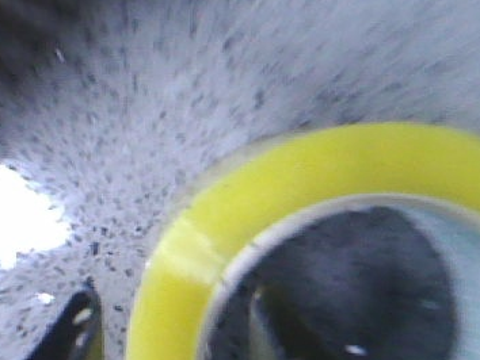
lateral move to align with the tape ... Right 0.054 meters
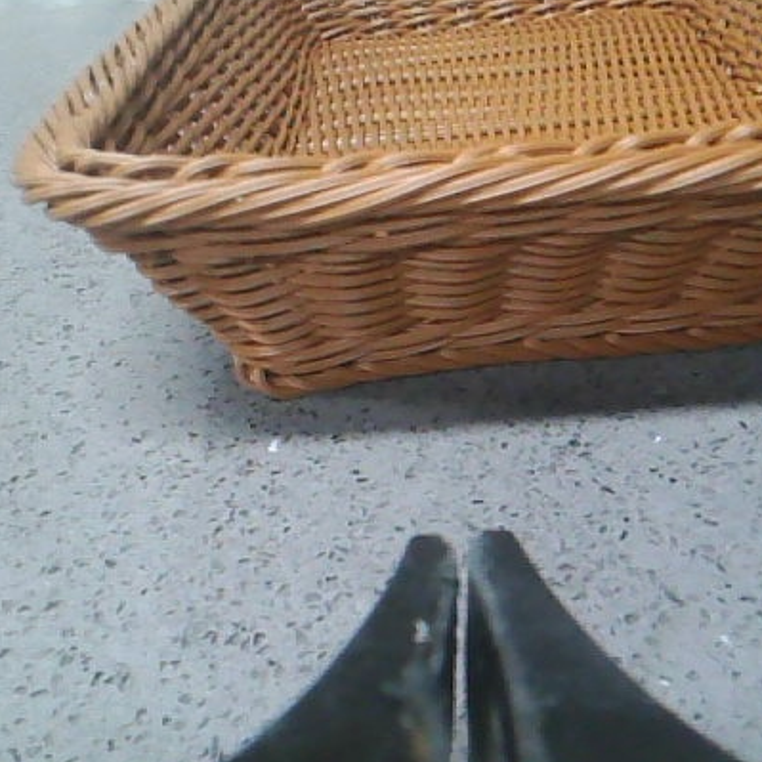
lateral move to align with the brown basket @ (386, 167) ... Left 0.011 meters
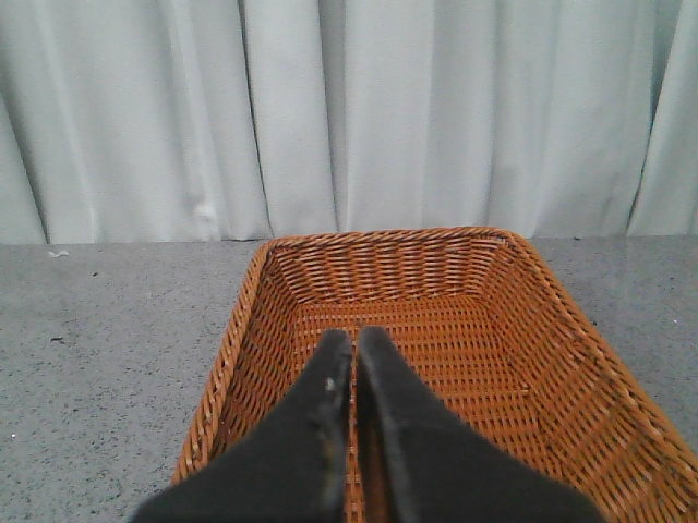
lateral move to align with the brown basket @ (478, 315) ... Right 0.117 meters
